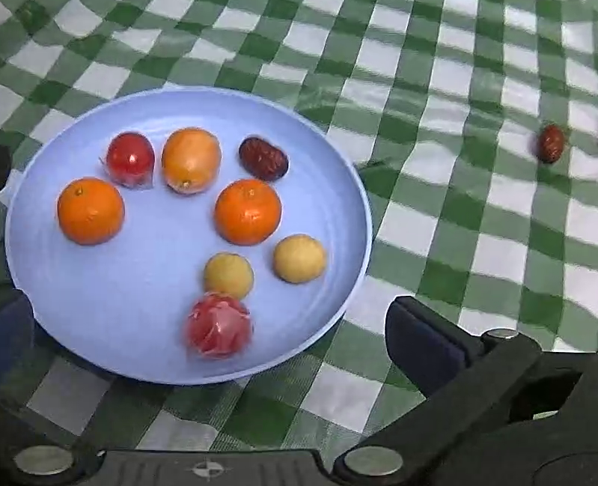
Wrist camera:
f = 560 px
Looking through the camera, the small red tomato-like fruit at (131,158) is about 31 centimeters away.
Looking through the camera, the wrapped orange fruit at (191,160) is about 31 centimeters away.
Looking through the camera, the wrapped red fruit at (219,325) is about 26 centimeters away.
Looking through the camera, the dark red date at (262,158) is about 33 centimeters away.
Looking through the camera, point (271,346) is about 27 centimeters away.
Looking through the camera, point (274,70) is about 41 centimeters away.
